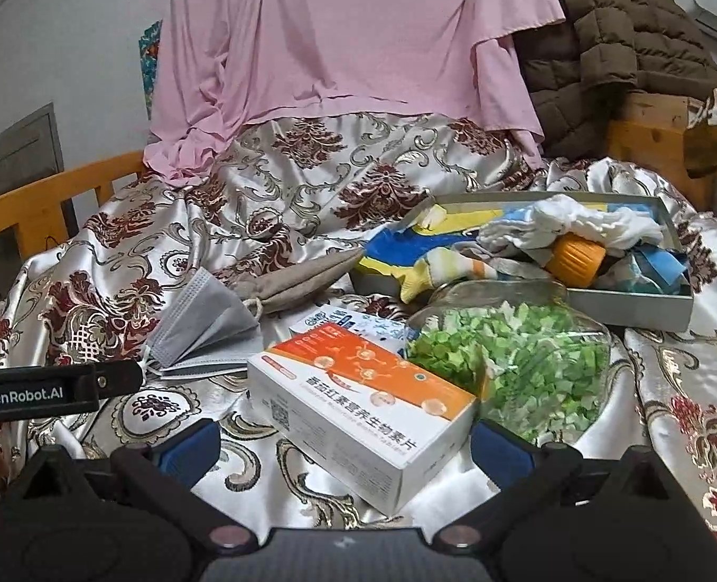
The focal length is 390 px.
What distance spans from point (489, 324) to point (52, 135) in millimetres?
1746

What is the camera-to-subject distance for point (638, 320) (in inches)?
10.43

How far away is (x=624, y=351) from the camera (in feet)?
0.837

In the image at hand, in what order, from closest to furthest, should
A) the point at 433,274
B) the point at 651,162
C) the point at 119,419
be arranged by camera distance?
the point at 119,419 < the point at 433,274 < the point at 651,162

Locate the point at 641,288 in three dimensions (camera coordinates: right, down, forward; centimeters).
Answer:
(23.2, -0.8, 26.0)

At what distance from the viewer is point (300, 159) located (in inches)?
29.93

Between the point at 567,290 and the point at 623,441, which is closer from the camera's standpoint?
the point at 623,441

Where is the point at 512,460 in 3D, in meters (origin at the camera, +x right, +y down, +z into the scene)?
(0.043, 0.046, 0.094)

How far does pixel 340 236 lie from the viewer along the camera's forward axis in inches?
24.61

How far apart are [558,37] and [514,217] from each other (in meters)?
0.704

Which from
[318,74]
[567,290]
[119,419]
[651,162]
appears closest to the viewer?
[119,419]

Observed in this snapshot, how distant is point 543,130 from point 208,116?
909mm

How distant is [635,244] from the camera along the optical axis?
0.271 meters

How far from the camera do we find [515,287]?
0.292 m

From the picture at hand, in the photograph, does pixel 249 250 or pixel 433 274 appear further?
pixel 249 250

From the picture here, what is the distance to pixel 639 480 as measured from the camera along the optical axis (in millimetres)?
66

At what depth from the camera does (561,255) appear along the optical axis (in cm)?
28.3

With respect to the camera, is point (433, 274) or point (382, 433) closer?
point (382, 433)

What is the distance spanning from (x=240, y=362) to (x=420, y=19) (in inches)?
44.08

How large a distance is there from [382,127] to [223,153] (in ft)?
1.221

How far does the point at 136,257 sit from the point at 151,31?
3.743 ft

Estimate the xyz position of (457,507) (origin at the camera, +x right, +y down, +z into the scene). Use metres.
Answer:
(0.054, 0.113, 0.180)

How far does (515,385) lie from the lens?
207mm
